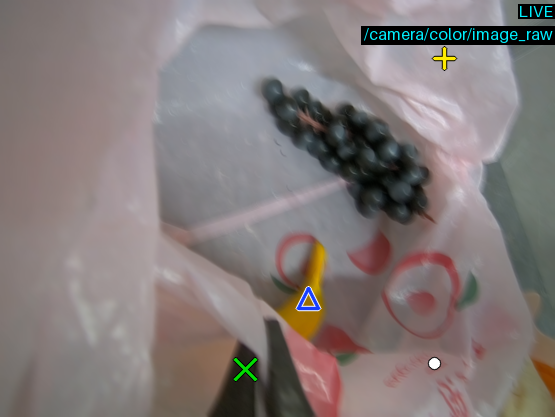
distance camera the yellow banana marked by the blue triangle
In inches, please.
7.0 inches
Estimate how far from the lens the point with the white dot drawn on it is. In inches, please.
5.7 inches
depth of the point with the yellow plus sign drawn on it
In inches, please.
7.0 inches
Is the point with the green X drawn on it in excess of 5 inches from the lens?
No
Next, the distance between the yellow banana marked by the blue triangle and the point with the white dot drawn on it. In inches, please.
3.0 inches
